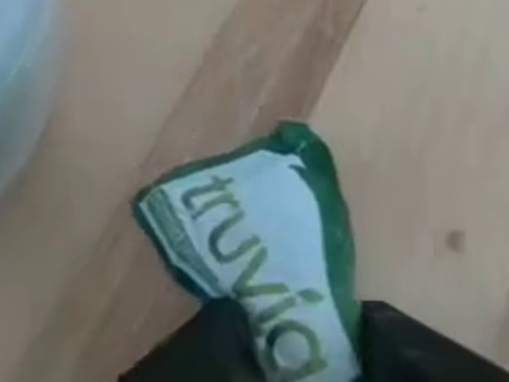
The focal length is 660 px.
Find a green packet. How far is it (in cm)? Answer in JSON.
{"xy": [241, 214], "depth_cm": 9.0}
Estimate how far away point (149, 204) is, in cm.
9.3
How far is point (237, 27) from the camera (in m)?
0.110
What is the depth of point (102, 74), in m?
0.105
